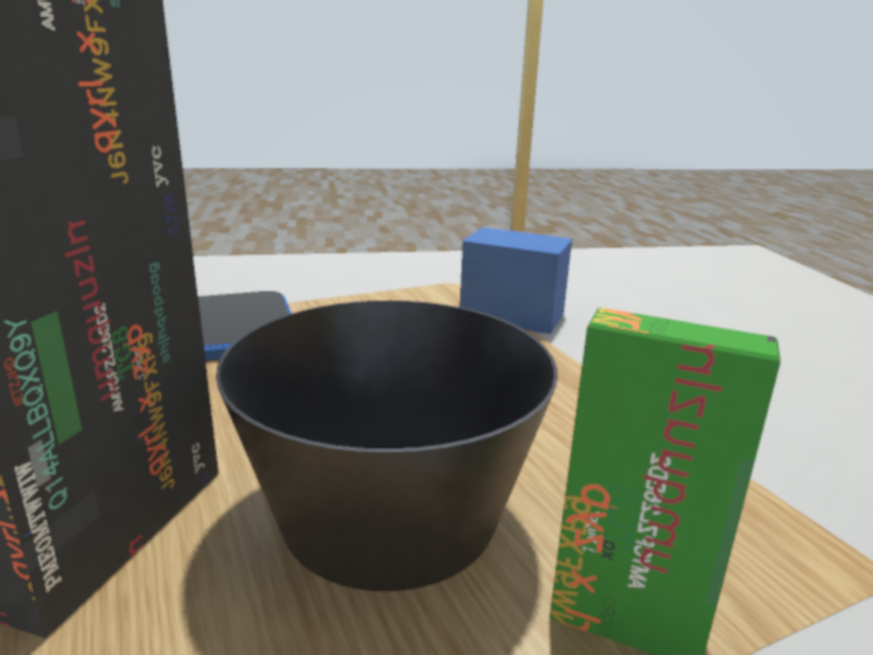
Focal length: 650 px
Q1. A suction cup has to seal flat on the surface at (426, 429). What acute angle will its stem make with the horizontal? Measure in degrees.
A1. 15

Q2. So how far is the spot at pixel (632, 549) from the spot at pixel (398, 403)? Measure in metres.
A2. 0.112

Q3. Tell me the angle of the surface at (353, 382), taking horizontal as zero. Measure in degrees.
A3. 76

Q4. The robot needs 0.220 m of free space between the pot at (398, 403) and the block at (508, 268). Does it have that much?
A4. No

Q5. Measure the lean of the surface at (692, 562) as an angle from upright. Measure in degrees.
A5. 0

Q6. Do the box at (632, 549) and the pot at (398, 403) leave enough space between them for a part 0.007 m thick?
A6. Yes

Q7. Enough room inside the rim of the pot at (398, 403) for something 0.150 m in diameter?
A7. No

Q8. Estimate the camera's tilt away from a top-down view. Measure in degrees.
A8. 67

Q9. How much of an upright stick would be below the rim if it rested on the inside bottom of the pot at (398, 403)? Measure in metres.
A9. 0.055

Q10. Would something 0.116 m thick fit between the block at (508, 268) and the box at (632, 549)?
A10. Yes

